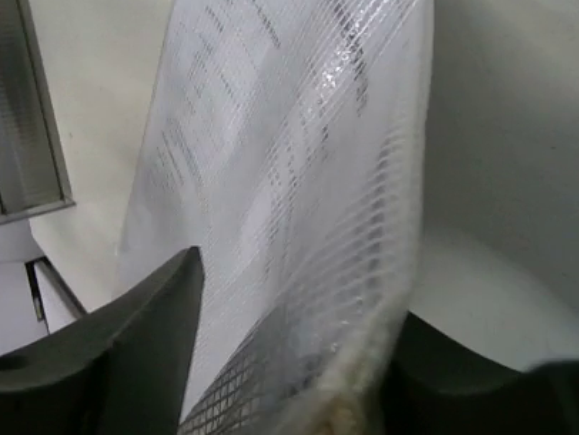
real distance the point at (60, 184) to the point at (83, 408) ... 0.49m
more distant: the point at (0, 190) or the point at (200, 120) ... the point at (0, 190)
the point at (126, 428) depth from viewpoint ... 0.08m
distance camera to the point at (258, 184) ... 0.24m
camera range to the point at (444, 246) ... 0.17m
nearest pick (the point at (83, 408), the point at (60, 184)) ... the point at (83, 408)
